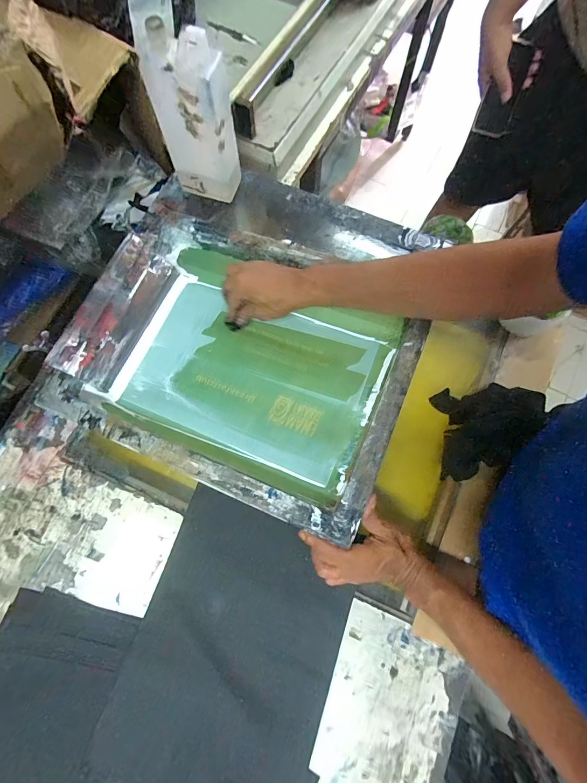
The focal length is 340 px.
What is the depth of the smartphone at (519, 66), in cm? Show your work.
Edge pixels: (529, 41), (486, 137)
Physical size parallel to the image plane ≈ 21.5 cm
Size in the image = √((529 - 486)² + (137 - 41)²) = 105 px
Depth = focal length × physical size / size in the image = 340 × 21.5 / 105 = 69.6 cm
